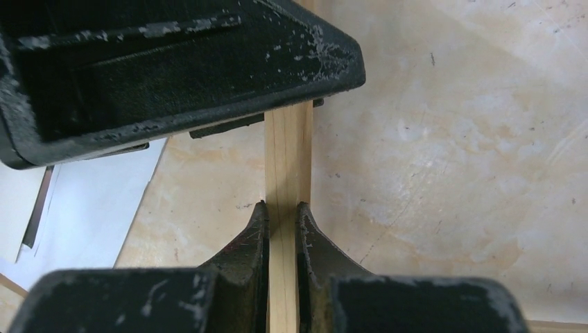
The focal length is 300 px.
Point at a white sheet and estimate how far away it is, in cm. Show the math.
Location: (96, 187)
Opposite edges: (49, 187), (126, 233)
Size in pixels = sqrt((126 - 49)^2 + (233 - 187)^2) = 90 px
True size: about 7.1 cm
Depth = focal length * true size / size in pixels = 300 * 7.1 / 90 = 23.7 cm
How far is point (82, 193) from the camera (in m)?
0.226
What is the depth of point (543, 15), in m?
0.151
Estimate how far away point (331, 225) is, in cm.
19.6
